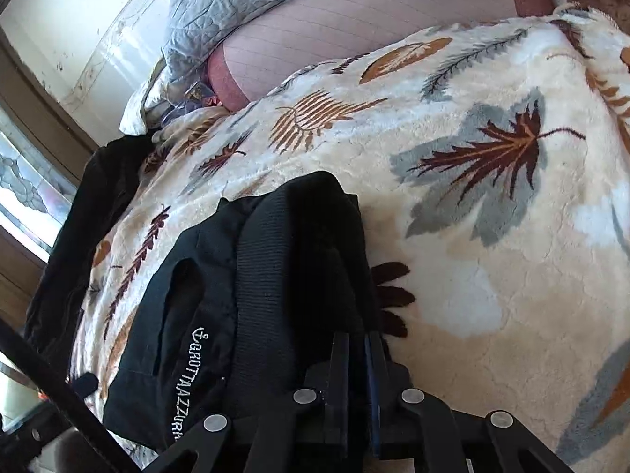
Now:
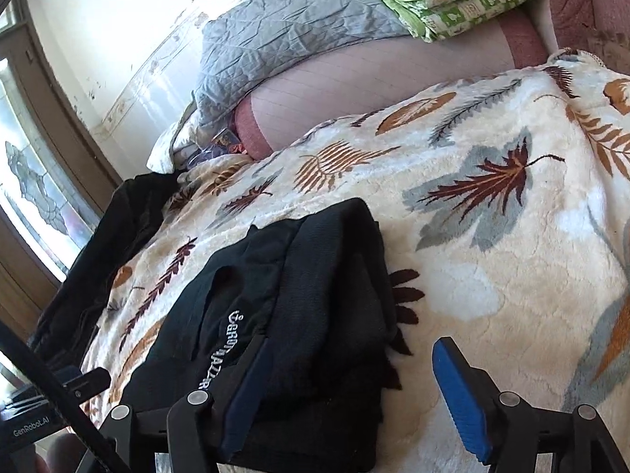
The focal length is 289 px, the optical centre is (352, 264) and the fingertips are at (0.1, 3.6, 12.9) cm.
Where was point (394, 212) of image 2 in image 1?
[381, 182]
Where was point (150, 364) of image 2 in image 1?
[120, 381]
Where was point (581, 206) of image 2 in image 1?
[605, 203]
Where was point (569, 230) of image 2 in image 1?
[589, 232]
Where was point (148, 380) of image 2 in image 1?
[121, 400]
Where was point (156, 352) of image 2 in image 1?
[125, 364]
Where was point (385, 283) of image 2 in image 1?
[367, 279]
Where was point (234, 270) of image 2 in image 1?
[193, 265]
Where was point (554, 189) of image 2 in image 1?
[572, 173]
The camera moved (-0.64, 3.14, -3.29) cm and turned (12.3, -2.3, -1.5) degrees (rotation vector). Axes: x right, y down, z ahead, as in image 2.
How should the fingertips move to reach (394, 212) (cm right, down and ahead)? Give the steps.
Same point in image 1: (381, 182)
Lens distortion: small
With the camera's turn undone = (381, 182) rotated by (-12.3, 2.3, 1.5) degrees = (393, 247)
Parallax in y = 247 − 212 = 35 px
Pixels from centre = 247 − 264 = -17 px
Depth = (focal length × move down − pixels from centre × move ahead) / parallax = (289 × 3.14 − (-17) × (-3.29)) / 35 = (907.46 − 55.93) / 35 = 851.53 / 35 = 24.3 cm
Right of the camera ≈ 3.7 cm
Down from the camera ≈ -4.5 cm
From the fingertips = (right, down, depth) − fingertips = (3.7, -4.5, 24.3) − (0.1, 3.6, 12.9) = (3.6, -8.1, 11.4) cm
Between the fingers? no
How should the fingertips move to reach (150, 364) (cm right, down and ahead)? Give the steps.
Same point in image 1: (120, 381)
Lens distortion: too large to triangulate
Depth ≈ 15.7 cm
Right of the camera ≈ -14.2 cm
Down from the camera ≈ 7.1 cm
From the fingertips = (right, down, depth) − fingertips = (-14.2, 7.1, 15.7) − (0.1, 3.6, 12.9) = (-14.3, 3.5, 2.8) cm
Between the fingers? no
